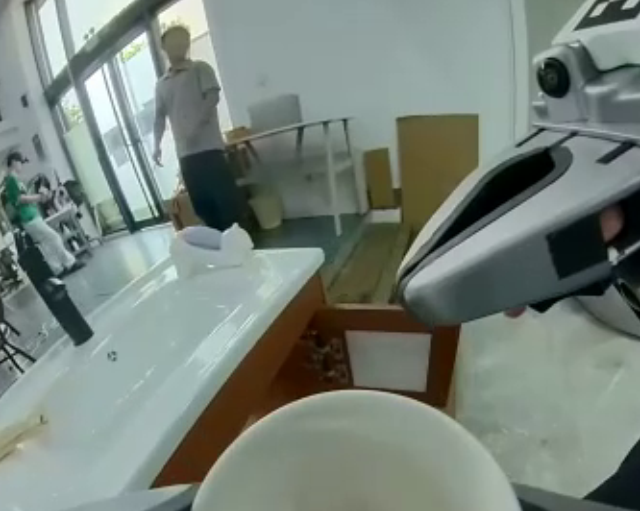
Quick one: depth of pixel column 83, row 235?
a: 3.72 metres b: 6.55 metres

a

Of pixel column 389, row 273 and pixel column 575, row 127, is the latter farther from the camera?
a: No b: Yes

a

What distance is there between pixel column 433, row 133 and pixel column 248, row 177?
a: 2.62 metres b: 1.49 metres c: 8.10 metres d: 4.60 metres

b

